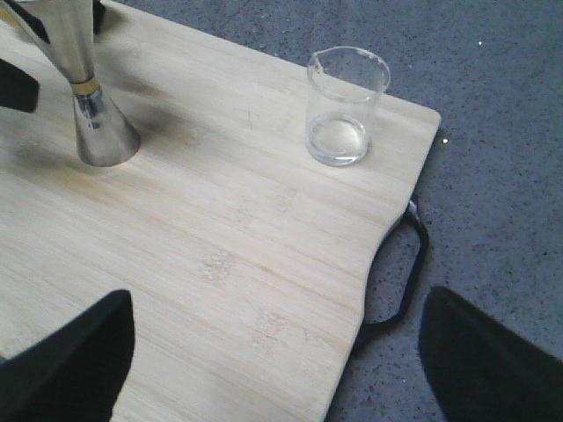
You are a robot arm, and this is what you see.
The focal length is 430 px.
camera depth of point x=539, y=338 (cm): 24.3
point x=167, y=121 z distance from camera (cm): 30.8
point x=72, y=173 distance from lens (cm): 27.8
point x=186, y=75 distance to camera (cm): 33.7
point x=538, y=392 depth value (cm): 7.0
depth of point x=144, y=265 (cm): 24.1
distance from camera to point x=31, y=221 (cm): 25.6
